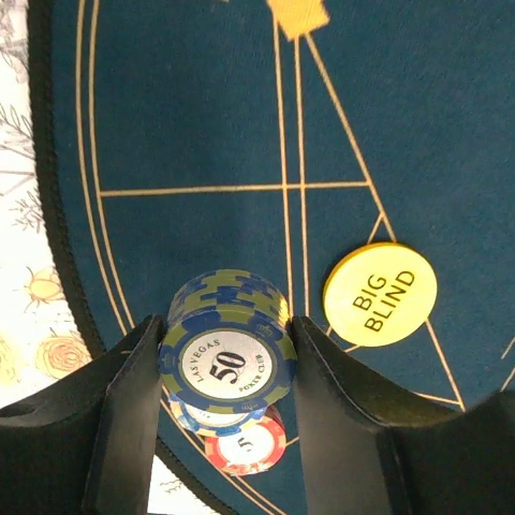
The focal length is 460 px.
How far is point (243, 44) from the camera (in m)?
0.164
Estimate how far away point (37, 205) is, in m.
0.188
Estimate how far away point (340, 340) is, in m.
0.218
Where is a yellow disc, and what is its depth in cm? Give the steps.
Location: (380, 294)
Edges: (354, 344), (404, 245)
Size in the image = sqrt((404 - 354)^2 + (344 - 245)^2) = 111 px
Real size: about 5.2 cm
Depth = focal length * real size / size in the image = 460 * 5.2 / 111 = 21.5 cm
